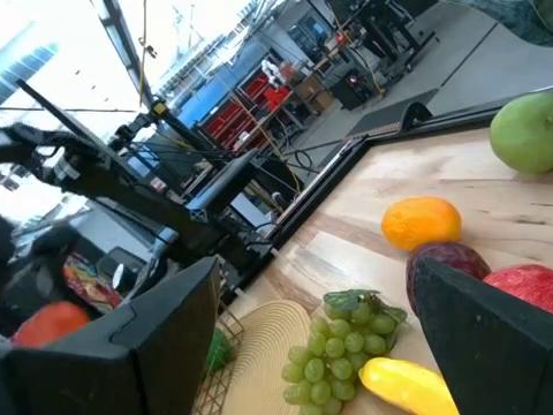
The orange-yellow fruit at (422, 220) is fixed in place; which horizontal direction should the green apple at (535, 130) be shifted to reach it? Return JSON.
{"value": "left"}
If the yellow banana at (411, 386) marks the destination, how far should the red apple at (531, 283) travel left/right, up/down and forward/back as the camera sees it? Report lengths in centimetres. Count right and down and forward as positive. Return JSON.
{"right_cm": -4.3, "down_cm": 8.2, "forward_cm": 5.8}
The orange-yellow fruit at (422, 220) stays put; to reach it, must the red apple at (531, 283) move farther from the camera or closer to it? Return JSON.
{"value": "farther"}
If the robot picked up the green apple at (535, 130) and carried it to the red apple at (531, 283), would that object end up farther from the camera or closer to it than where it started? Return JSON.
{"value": "closer"}
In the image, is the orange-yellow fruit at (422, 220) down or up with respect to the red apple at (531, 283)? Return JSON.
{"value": "up"}
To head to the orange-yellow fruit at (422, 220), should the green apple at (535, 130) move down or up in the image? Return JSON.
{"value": "down"}
